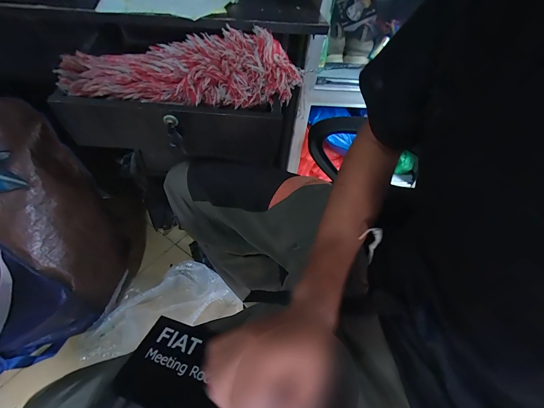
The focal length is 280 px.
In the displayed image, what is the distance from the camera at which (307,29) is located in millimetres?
497

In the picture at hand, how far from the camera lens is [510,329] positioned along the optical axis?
0.794ft

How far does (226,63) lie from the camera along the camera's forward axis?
0.402 m

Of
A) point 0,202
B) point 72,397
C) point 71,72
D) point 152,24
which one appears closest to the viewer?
point 72,397

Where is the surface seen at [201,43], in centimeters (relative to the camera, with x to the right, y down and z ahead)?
(-10.2, -23.1, 40.3)

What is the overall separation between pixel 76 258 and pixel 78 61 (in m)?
0.466

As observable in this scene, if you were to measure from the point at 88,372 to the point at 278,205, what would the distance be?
0.311 m

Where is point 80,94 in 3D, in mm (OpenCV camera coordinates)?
(-276, -158, 403)

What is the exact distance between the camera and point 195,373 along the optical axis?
11.42 inches

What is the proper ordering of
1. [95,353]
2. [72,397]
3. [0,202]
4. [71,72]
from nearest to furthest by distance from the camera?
[72,397], [71,72], [0,202], [95,353]

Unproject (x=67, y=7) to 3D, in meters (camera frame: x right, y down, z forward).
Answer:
(-0.319, -0.306, 0.436)

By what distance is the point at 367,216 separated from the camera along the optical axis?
348 mm

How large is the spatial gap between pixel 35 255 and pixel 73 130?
14.39 inches

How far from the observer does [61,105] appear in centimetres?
38.6

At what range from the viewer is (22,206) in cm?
58.2

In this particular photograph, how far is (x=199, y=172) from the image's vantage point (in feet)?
1.740

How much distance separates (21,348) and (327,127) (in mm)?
915

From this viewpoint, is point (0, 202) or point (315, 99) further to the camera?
point (315, 99)

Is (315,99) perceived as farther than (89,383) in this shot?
Yes

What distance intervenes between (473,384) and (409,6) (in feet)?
3.494

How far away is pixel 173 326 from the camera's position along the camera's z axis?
330 millimetres

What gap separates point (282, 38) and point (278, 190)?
0.303 meters
